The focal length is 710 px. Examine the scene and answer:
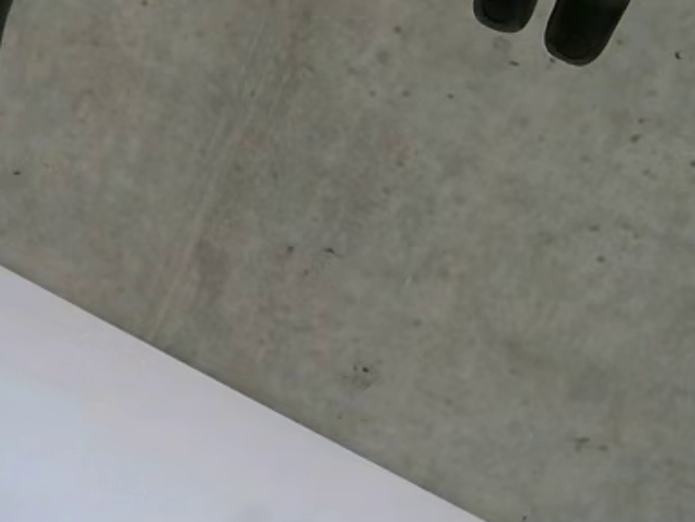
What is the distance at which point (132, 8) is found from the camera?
68.5 centimetres

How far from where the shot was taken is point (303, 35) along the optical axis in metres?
0.657

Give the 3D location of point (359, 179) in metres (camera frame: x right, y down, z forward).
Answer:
(0.010, -0.077, 0.664)

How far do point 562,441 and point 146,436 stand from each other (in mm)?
365

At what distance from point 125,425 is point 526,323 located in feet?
1.173

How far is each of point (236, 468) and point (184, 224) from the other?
248 millimetres

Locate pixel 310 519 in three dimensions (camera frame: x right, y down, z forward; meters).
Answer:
(-0.030, 0.200, 0.566)

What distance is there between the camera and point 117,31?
691mm

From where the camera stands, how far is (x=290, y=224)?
2.236ft

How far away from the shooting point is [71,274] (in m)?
0.732

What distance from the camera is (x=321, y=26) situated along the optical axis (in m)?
0.653

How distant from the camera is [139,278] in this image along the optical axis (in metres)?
0.718

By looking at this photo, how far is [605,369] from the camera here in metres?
0.645

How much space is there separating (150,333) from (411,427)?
0.276 metres

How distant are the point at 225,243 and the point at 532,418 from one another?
328 millimetres

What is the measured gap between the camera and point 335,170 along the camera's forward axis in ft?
2.190

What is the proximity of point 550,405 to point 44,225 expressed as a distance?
534 mm

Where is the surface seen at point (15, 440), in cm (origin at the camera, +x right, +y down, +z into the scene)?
(-23.8, 12.8, 50.0)
